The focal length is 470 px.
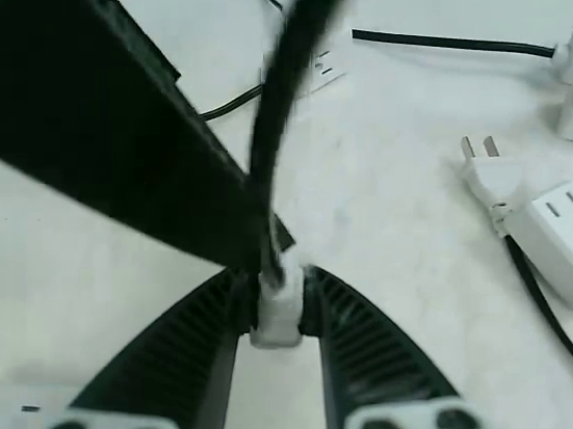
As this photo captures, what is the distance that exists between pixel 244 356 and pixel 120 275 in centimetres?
7.2

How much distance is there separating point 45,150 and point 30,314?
6.85 inches

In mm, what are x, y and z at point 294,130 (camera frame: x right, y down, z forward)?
(5, -47, 260)

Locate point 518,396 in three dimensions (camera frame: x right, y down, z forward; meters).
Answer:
(0.085, 0.067, 0.168)

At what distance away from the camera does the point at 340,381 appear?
3.55 inches

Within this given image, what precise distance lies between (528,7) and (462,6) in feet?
0.14

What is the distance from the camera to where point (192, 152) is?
0.08 meters

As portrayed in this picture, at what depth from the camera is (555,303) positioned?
0.612ft

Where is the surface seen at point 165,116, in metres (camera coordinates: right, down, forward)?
(-0.019, -0.015, 0.074)

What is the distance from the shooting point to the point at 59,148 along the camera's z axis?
0.216 feet

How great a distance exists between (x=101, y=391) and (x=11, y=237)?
18.4cm

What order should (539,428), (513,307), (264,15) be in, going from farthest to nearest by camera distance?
1. (264,15)
2. (513,307)
3. (539,428)

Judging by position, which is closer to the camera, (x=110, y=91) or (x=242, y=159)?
(x=110, y=91)

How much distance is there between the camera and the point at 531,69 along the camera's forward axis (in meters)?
0.27

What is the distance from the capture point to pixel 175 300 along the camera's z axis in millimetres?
206

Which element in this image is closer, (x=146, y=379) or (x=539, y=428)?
(x=146, y=379)

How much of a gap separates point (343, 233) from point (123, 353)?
138mm

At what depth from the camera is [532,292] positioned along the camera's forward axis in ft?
0.62

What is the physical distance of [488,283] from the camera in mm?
195

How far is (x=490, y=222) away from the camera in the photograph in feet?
0.70

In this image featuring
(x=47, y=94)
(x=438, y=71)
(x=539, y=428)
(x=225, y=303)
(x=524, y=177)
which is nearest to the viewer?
(x=47, y=94)

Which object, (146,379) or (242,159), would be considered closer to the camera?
(146,379)

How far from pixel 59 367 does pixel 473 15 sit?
30.9cm
